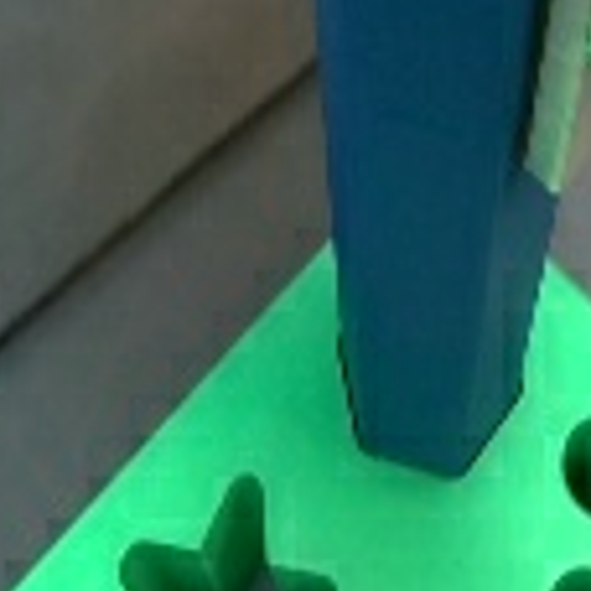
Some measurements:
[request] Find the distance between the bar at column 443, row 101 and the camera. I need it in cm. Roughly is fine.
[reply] 12 cm.
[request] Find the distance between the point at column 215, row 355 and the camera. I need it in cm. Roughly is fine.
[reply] 29 cm.
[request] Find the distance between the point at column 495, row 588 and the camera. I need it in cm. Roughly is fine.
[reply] 20 cm.
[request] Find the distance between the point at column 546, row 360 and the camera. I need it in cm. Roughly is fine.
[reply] 22 cm.
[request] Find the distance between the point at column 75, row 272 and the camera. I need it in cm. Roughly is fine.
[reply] 31 cm.
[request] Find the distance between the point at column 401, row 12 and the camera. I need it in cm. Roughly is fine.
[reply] 11 cm.
